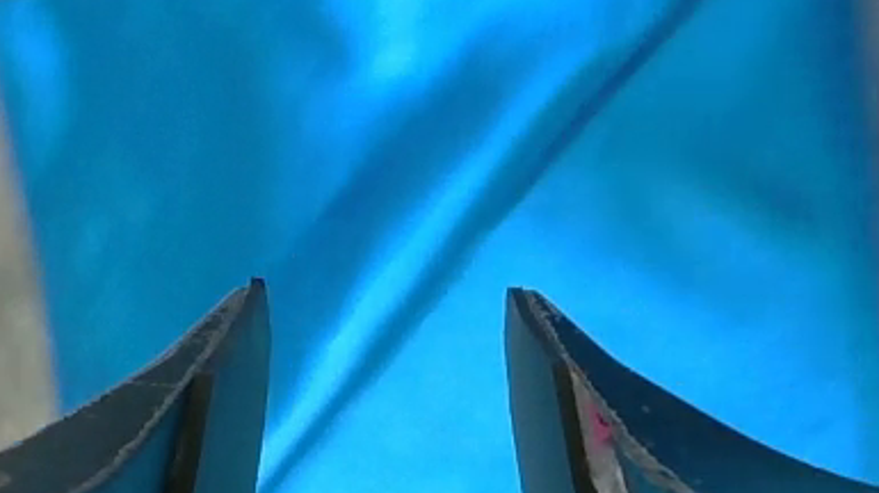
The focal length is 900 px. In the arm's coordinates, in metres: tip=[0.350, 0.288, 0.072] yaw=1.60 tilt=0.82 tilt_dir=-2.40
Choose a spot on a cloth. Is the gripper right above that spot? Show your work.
Cloth: at (585, 208)
Where the gripper would land: (533, 224)
Offset right in the picture ≈ 0.012 m
Offset up in the picture ≈ 0.006 m
Picture right, in the arm's axes = (cos(yaw), sin(yaw)) = (cos(1.60), sin(1.60)) = (-0.029, 1.000)
Picture up, in the arm's axes = (-sin(yaw), cos(yaw)) = (-1.000, -0.029)
Move = offset right · picture right + offset up · picture up = 0.012 · (-0.029, 1.000) + 0.006 · (-1.000, -0.029) = (-0.006, 0.012) m
Goal = tip + move = (0.350, 0.288) + (-0.006, 0.012) = (0.344, 0.300) m
Distance to move = √((-0.006)² + 0.012²) = 0.013 m
Lined up (within 0.02 m)? 0.013 < 0.02, so yes
